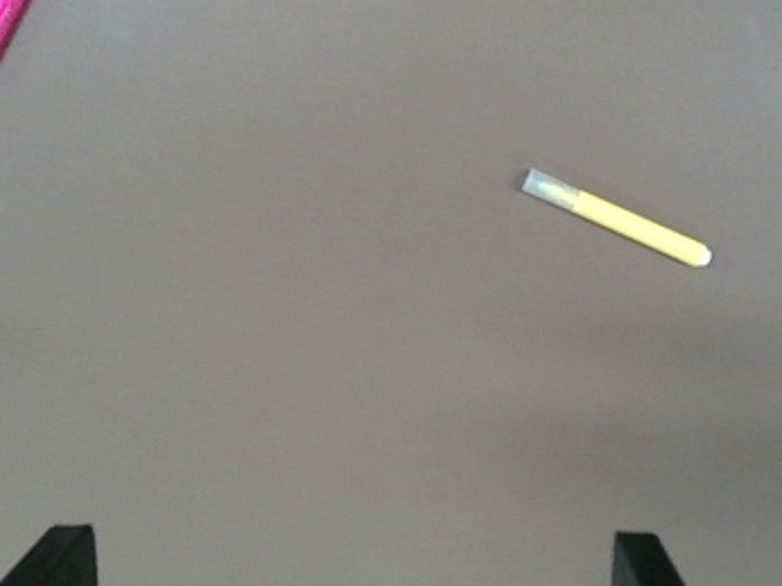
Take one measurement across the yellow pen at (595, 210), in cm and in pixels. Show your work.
Real size: about 13.7 cm
Edge pixels: (526, 179), (711, 262)
Size in the image = sqrt((711 - 526)^2 + (262 - 179)^2) = 203 px
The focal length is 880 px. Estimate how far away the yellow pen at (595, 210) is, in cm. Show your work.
Distance = focal length * real size / size in the image = 880 * 13.7 / 203 = 59.4 cm
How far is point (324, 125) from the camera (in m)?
0.571
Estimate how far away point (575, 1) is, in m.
0.559
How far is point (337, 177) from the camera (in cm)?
57.7
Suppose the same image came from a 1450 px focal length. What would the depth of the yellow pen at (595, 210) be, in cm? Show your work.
Distance = focal length * real size / size in the image = 1450 * 13.7 / 203 = 97.9 cm
